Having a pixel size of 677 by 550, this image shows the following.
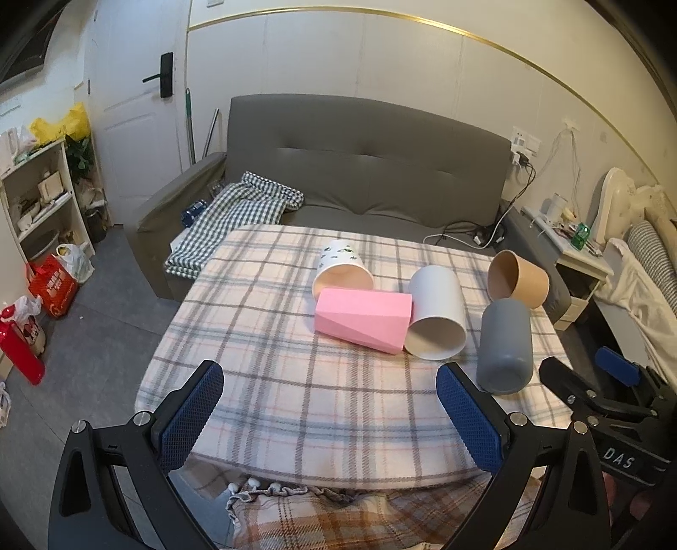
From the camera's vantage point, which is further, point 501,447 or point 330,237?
point 330,237

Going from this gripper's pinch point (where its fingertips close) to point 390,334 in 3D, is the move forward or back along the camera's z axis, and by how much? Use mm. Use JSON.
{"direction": "forward", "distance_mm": 117}

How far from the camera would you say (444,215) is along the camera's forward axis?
0.935 meters

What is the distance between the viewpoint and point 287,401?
0.229m

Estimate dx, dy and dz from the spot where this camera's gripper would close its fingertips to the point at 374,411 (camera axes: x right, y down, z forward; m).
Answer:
(0.044, 0.082, 0.097)

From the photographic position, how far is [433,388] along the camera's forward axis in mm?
249

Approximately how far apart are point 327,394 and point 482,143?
1.011 m

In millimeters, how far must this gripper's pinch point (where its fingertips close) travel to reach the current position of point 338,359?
146

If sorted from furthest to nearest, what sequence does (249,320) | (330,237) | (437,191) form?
(437,191) > (330,237) > (249,320)

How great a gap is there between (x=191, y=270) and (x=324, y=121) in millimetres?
692

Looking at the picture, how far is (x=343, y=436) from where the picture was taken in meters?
0.208

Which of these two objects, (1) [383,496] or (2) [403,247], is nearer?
(1) [383,496]

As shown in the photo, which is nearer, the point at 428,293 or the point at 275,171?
the point at 428,293

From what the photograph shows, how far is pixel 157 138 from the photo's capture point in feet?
3.213

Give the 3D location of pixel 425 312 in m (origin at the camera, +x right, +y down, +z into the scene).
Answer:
(0.097, 0.023, 0.247)

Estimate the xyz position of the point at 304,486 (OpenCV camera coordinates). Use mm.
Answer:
(-21, 174, 181)

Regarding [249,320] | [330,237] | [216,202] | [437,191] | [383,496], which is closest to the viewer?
[383,496]

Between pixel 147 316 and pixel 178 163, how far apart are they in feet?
2.600

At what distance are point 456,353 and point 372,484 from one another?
0.163m

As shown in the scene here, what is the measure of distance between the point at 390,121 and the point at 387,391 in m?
0.898

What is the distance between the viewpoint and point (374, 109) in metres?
0.761

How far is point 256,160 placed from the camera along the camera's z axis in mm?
918

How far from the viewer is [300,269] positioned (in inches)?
14.82

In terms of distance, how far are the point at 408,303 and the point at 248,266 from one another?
0.766 feet

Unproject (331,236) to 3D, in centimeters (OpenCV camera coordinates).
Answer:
(0.6, -9.3, 45.0)

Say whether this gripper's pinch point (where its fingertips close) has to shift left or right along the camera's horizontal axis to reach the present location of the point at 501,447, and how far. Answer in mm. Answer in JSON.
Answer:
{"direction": "right", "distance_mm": 52}

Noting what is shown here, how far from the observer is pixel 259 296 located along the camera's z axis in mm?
327
